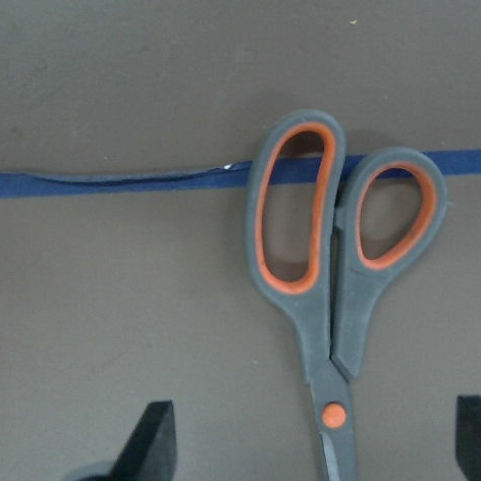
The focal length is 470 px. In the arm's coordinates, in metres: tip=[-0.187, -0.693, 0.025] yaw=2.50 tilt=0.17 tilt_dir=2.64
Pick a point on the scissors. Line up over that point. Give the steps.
Scissors: at (330, 320)
Spot straight below the gripper: (292, 371)
Error right in the picture ≈ 0.015 m
Error up in the picture ≈ 0.021 m
Picture right, in the arm's axes = (cos(yaw), sin(yaw)) = (cos(2.50), sin(2.50)) = (-0.801, 0.598)
Picture up, in the arm's axes = (-sin(yaw), cos(yaw)) = (-0.598, -0.801)
Move = error right * picture right + error up * picture up = 0.015 * (-0.801, 0.598) + 0.021 * (-0.598, -0.801) = (-0.025, -0.008) m
New position = tip + move = (-0.187, -0.693) + (-0.025, -0.008) = (-0.212, -0.701) m
Distance to move = sqrt((-0.025)^2 + (-0.008)^2) = 0.026 m
Already lined up (within 0.02 m)? 0.026 >= 0.02, so no
